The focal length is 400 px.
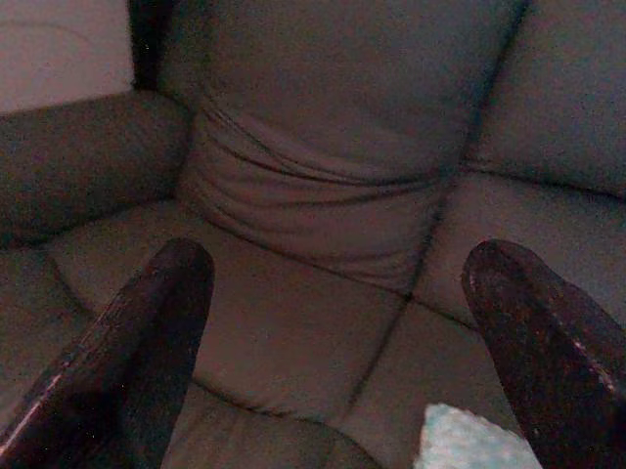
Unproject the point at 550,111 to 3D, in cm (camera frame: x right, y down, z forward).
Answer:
(33.0, -17.3, 55.2)

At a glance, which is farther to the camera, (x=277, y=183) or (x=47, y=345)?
(x=277, y=183)

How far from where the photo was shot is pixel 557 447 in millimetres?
66

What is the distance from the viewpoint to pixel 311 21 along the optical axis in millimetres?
613

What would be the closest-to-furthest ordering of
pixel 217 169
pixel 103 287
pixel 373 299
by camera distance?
pixel 103 287 → pixel 373 299 → pixel 217 169

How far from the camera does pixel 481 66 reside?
57.7 centimetres

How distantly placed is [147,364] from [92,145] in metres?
0.761

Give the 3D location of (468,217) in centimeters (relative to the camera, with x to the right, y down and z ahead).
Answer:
(24.8, -2.8, 64.3)

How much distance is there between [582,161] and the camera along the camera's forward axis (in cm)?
55.2

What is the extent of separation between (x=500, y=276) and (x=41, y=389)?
84 mm

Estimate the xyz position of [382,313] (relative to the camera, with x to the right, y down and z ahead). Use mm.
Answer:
(107, 126, 636)

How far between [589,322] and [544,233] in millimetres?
601

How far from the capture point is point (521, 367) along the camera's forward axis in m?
0.075

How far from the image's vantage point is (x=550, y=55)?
0.540 meters

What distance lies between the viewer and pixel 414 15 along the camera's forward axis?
564 millimetres

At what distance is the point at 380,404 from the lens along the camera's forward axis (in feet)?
1.610

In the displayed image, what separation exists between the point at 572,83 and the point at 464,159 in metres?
0.178

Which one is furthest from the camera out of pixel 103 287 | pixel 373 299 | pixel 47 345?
pixel 373 299

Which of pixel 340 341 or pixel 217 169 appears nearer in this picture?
pixel 340 341

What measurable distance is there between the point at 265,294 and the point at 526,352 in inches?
22.22

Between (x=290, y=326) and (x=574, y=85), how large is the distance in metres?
0.514

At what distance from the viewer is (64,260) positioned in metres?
0.621
